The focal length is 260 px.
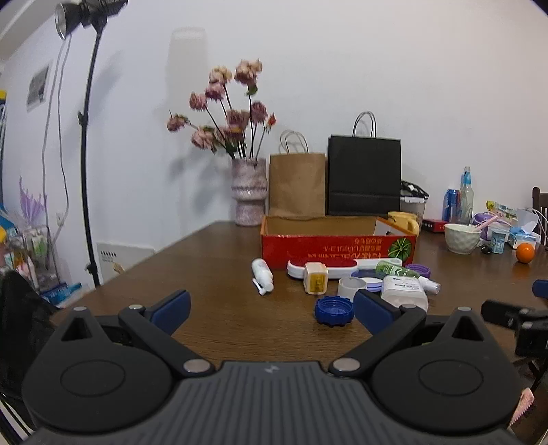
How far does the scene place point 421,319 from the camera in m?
0.080

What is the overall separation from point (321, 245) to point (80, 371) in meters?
0.457

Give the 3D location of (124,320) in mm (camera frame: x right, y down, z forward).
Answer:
(-54, 33, 77)

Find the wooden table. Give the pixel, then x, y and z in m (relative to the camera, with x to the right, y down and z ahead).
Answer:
[212,274], at (-0.115, 0.086, 0.473)

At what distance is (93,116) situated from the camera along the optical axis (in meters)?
1.038

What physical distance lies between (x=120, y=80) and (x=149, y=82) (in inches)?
8.41

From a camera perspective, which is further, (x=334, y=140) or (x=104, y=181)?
(x=104, y=181)

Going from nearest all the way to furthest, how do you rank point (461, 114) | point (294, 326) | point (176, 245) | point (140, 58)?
point (294, 326)
point (176, 245)
point (461, 114)
point (140, 58)

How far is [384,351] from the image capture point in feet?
0.211

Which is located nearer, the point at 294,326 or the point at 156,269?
the point at 294,326

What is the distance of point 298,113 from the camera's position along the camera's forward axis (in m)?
0.900

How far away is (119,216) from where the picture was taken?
1124mm

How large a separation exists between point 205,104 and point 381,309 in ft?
2.837

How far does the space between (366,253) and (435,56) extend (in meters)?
0.963

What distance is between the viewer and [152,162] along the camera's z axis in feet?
3.399

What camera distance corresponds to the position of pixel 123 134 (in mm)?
1030

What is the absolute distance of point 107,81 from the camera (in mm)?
985

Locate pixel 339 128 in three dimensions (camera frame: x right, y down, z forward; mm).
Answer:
(249, -376, 888)
